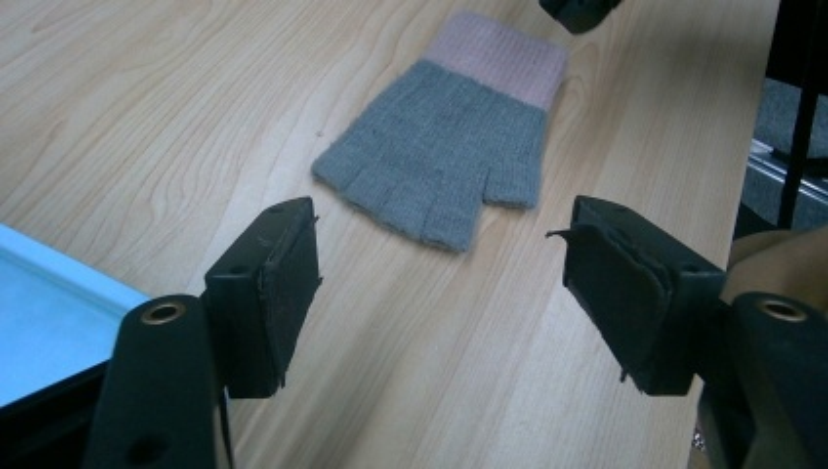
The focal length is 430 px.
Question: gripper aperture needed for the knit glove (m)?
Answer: Probably around 0.109 m.

